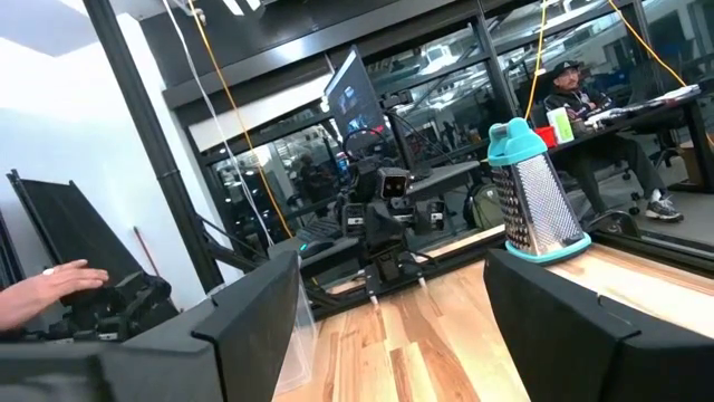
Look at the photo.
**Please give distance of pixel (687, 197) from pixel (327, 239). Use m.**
3.33 metres

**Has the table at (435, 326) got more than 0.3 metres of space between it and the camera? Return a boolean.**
true

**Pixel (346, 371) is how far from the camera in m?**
0.54 metres

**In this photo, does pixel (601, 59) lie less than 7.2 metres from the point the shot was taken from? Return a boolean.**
true

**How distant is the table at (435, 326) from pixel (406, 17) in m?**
4.50 metres

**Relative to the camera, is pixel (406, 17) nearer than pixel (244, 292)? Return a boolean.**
false

